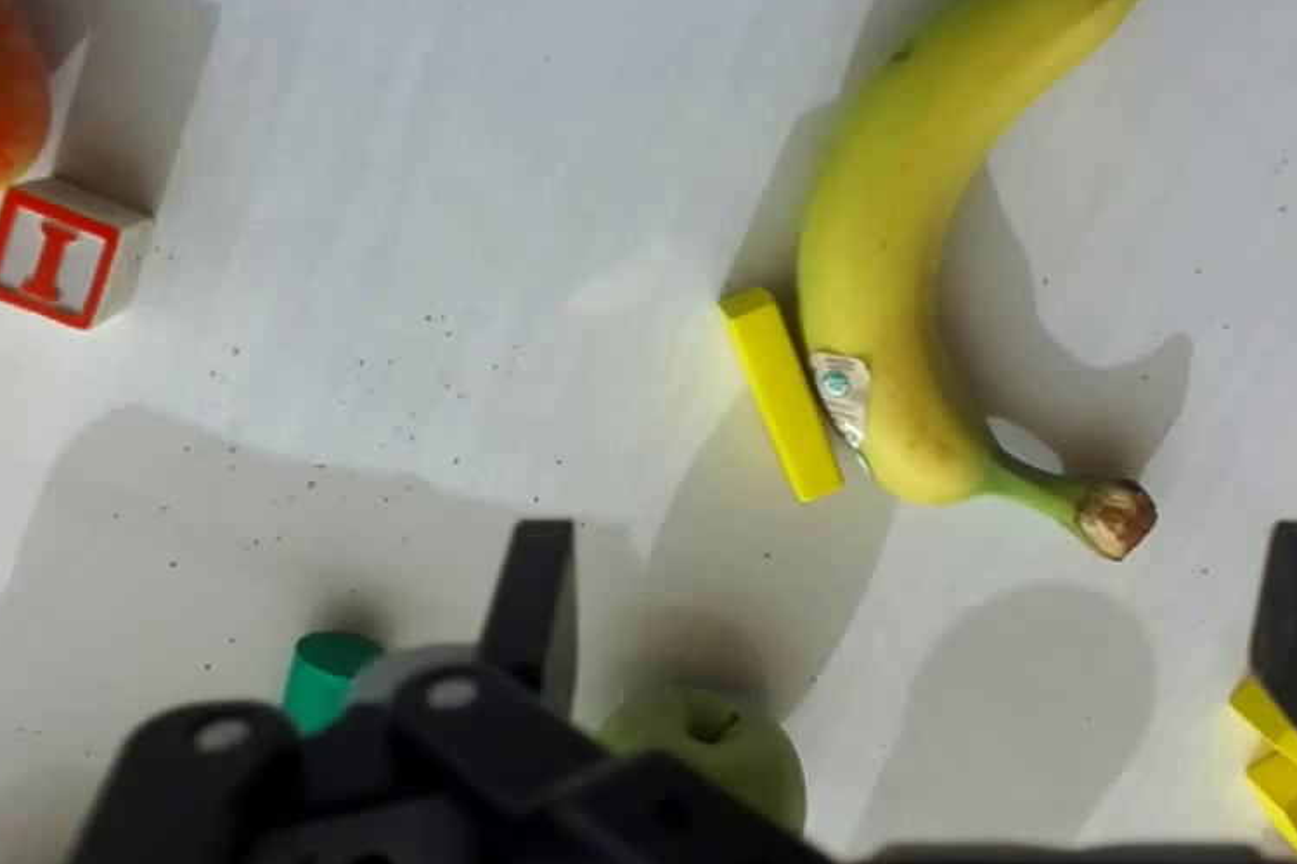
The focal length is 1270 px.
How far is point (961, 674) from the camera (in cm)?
43.0
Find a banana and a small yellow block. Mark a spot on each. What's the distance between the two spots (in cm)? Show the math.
Banana: pixel (1006, 38), depth: about 33.7 cm
Small yellow block: pixel (776, 376), depth: about 36.6 cm
Offset in the image plane: about 10.6 cm
Depth offset = 36.6 - 33.7 = 2.9 cm
Total distance = sqrt(offset in the image plane^2 + depth offset^2) = sqrt(10.6^2 + 2.9^2) = 11.0 cm
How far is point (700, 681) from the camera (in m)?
0.420
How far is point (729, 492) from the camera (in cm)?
40.2
